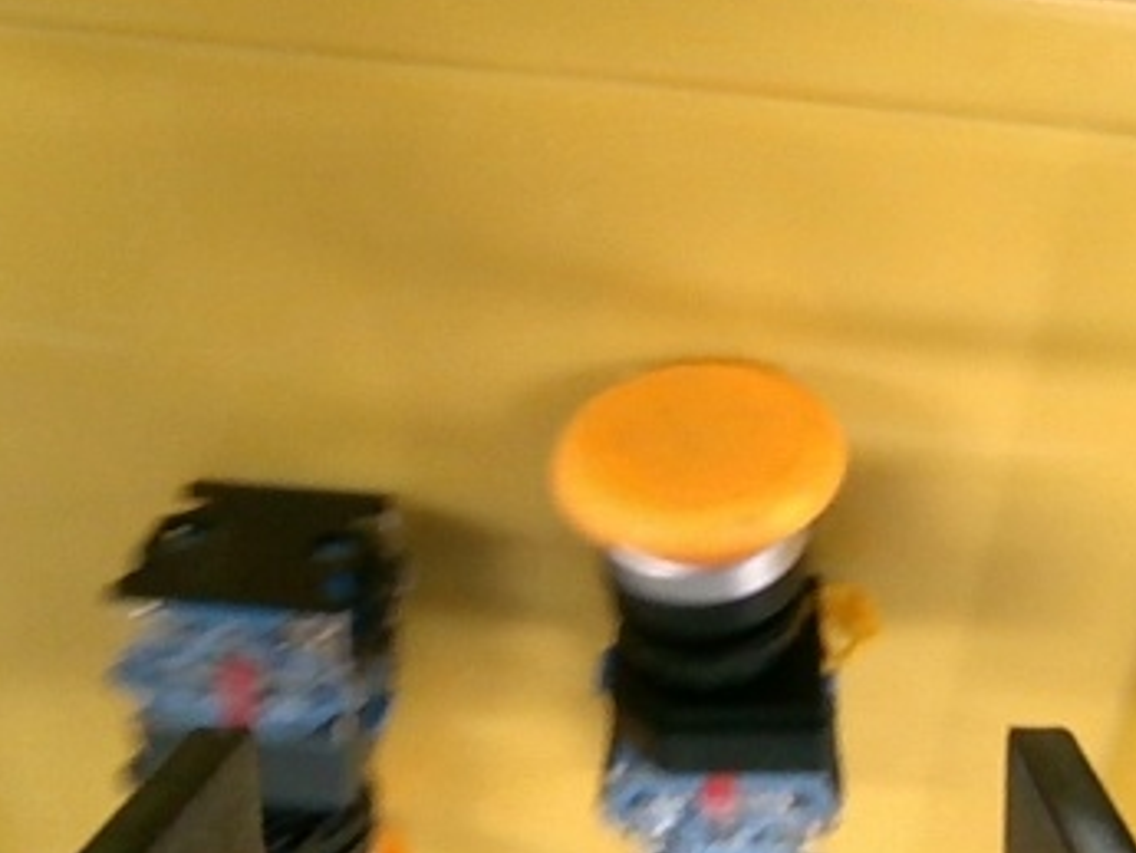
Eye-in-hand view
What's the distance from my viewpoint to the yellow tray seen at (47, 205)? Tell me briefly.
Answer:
The distance between the lens and the yellow tray seen at (47, 205) is 18.2 centimetres.
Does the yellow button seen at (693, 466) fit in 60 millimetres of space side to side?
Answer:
Yes
